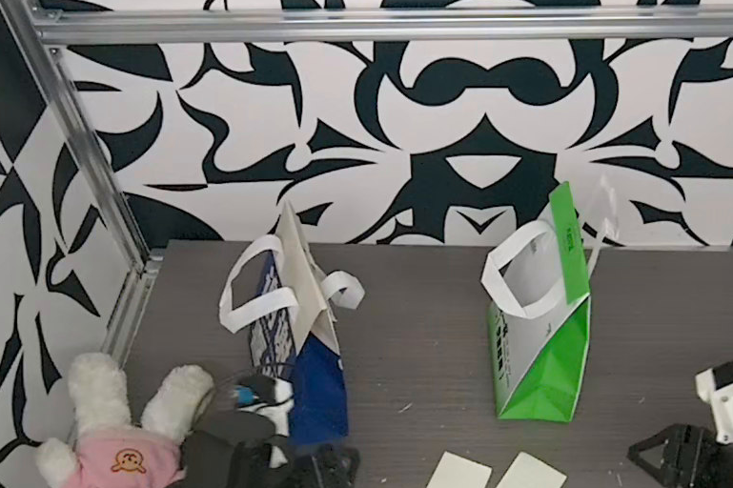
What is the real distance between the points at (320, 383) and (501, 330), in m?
0.279
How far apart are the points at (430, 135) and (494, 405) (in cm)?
42.3
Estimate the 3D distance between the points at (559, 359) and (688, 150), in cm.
43.4
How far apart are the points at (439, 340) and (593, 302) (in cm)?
32.6
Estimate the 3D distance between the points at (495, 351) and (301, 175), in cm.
42.4
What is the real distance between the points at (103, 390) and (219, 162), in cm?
40.2
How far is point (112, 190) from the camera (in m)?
1.147
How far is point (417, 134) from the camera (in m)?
1.105
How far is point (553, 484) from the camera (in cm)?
95.9
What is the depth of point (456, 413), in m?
1.032
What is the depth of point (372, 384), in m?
1.054
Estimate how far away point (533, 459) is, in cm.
97.8
